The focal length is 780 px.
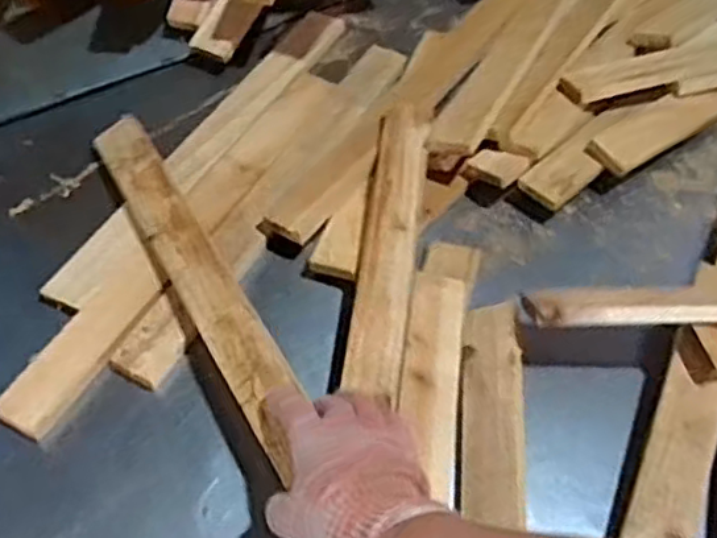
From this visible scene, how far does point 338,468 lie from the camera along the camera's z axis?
524 millimetres

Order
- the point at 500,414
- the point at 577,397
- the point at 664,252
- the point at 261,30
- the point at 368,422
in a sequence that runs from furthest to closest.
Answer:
1. the point at 261,30
2. the point at 664,252
3. the point at 577,397
4. the point at 500,414
5. the point at 368,422

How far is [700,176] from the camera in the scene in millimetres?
889

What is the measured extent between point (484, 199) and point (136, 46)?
487 mm

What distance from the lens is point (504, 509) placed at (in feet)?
1.96

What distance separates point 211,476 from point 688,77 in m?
0.68

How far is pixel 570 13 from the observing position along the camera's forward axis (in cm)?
98.2

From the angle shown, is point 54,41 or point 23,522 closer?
point 23,522

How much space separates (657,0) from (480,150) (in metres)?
0.38

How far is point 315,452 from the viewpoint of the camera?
0.54 metres

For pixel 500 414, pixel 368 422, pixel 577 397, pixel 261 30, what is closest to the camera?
pixel 368 422

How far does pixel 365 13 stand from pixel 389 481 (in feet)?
2.44

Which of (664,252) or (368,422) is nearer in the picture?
(368,422)

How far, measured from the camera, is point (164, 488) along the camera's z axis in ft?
2.10

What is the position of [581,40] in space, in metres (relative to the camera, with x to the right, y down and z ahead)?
(0.272, -0.279, 0.962)

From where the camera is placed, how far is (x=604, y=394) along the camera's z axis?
0.71 metres

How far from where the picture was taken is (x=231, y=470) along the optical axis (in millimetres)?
644

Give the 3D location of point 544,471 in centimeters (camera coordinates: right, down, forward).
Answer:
(15.9, 17.3, 67.3)

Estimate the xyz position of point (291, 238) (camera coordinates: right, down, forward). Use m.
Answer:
(-0.066, -0.031, 0.776)

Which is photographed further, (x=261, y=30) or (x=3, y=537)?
(x=261, y=30)

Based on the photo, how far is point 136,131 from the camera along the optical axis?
840 millimetres

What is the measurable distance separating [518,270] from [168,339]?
35.9 cm

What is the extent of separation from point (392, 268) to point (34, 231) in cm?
37.0
